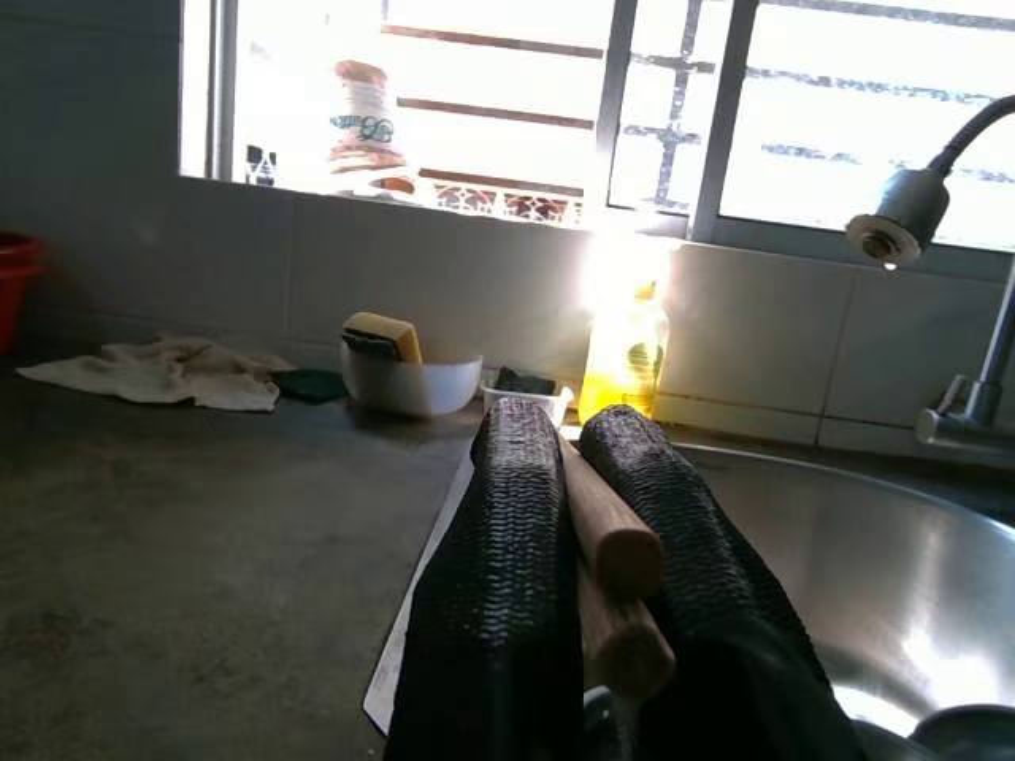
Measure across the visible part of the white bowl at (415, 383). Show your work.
Actual span ≈ 12.4 cm
Endpoints: (343, 377), (476, 389)
Span in the image = √((476 - 343)² + (389 - 377)²) = 134 px
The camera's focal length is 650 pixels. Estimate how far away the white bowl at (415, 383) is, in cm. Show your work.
Distance = focal length · actual span / span in the image = 650 · 12.4 / 134 = 60.1 cm
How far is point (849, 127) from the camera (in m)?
0.714
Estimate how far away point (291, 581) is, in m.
0.310
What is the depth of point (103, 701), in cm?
22.2
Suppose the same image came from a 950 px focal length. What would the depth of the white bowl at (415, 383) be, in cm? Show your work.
Distance = focal length · actual span / span in the image = 950 · 12.4 / 134 = 87.9 cm
